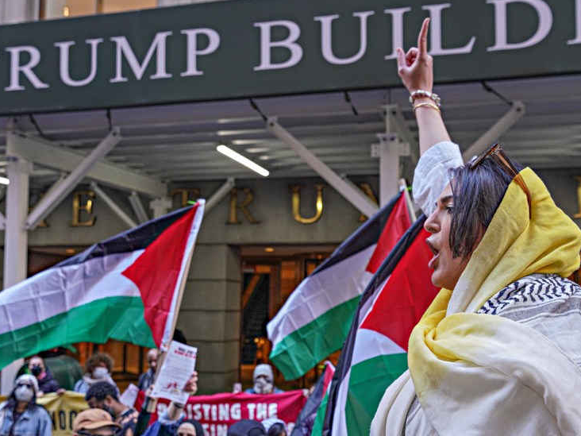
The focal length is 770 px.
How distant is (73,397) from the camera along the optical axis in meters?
8.88

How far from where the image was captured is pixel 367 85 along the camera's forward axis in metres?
7.80

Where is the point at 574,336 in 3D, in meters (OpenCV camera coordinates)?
(0.57, 0.24, 1.54)

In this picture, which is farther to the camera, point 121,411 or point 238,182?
point 238,182

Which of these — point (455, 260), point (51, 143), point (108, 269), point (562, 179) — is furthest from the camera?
point (562, 179)

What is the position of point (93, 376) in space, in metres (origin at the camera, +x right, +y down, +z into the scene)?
(-2.68, 2.14, 10.35)

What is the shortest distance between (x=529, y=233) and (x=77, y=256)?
560 centimetres

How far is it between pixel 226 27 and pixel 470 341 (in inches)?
287

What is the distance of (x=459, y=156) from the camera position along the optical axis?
2.68 m

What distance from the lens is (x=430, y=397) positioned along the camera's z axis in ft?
4.84

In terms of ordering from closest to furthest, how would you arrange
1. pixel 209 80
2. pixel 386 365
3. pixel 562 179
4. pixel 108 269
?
pixel 386 365 < pixel 108 269 < pixel 209 80 < pixel 562 179

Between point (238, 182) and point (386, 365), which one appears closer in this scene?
point (386, 365)

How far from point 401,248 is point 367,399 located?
915 millimetres

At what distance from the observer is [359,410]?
3720 mm

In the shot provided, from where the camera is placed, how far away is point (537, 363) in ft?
4.51

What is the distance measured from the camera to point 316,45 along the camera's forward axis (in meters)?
7.95

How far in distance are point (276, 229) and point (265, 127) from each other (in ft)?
15.6

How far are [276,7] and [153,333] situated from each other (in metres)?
3.79

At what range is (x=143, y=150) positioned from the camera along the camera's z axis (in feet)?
38.8

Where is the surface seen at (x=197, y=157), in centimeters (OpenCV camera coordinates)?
(-151, -98, 1243)

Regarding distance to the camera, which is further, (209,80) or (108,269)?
(209,80)

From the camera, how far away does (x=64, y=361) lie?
12713 mm

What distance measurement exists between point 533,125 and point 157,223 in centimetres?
509
